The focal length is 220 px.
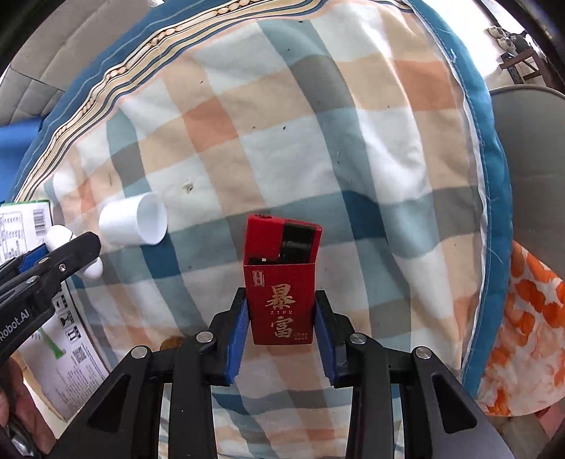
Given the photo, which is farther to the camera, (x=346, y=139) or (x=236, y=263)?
(x=236, y=263)

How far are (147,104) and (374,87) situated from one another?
0.535ft

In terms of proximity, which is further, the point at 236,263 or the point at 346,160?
the point at 236,263

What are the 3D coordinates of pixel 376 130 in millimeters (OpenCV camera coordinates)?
(56, -59, 115)

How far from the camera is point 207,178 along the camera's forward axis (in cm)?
14.9

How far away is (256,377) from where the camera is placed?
18.6 centimetres

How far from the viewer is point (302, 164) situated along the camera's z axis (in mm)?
136

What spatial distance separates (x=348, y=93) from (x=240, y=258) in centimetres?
13.4

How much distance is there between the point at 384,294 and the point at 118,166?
0.795 ft

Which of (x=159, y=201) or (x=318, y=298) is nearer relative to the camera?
(x=318, y=298)

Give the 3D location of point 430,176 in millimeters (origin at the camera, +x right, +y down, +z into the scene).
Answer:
(102, -38, 126)

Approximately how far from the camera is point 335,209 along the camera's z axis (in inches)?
5.52

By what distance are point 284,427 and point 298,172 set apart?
309 millimetres

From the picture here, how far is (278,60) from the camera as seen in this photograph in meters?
0.108

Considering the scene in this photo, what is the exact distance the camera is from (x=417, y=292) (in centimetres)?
14.5

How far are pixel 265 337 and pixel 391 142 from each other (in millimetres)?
137

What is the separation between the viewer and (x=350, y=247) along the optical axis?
0.477 feet

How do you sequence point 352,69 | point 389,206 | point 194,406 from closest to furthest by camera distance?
point 194,406, point 352,69, point 389,206

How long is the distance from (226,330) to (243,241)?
8.3cm

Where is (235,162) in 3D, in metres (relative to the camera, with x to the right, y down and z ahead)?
(-0.032, -0.046, 0.144)

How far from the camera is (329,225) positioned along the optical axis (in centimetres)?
14.4

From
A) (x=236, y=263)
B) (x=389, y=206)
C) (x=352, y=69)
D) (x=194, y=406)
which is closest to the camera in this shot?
(x=194, y=406)

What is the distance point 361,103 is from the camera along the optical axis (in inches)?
4.30
